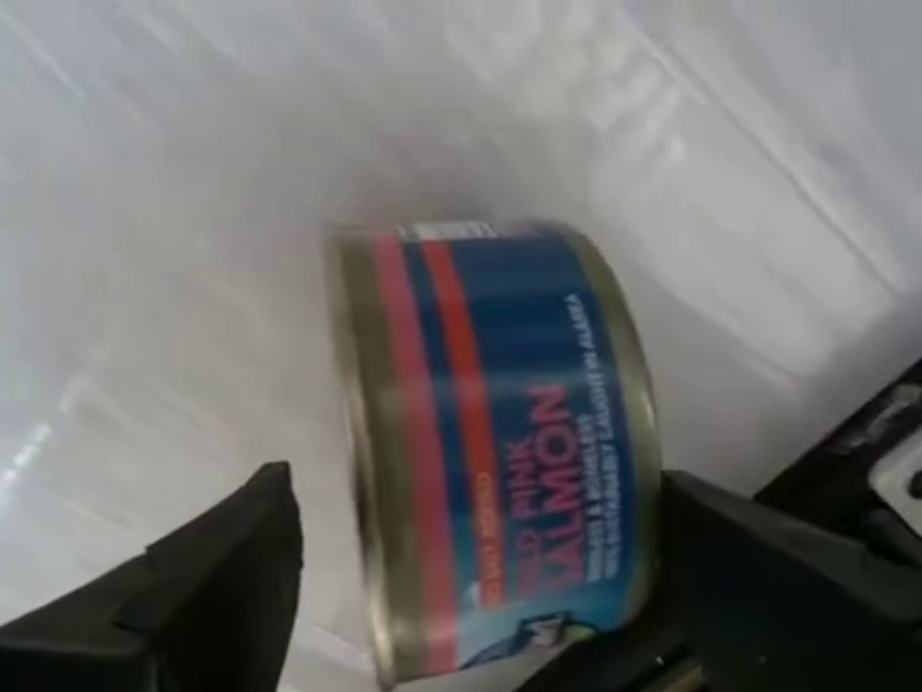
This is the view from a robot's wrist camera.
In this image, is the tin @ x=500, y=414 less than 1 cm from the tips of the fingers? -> No
